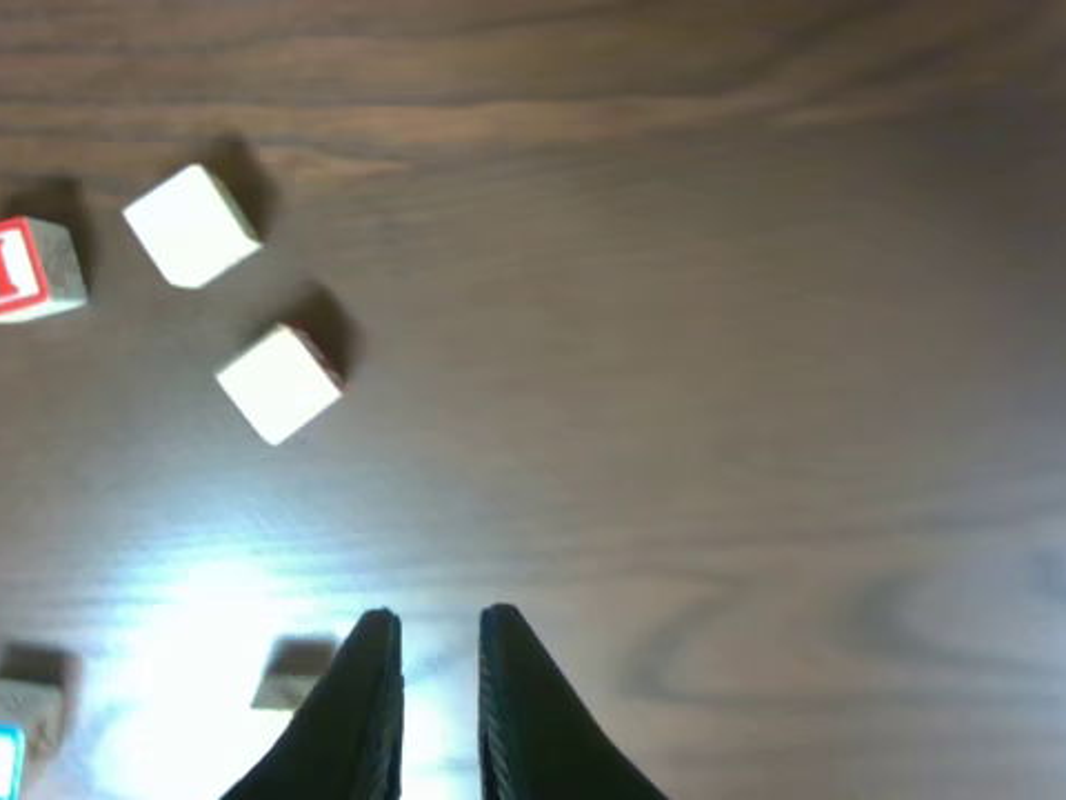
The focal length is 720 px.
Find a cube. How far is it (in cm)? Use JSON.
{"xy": [187, 221], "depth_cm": 24.1}
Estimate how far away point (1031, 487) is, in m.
0.29
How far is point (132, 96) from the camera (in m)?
0.27
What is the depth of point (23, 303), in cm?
24.2
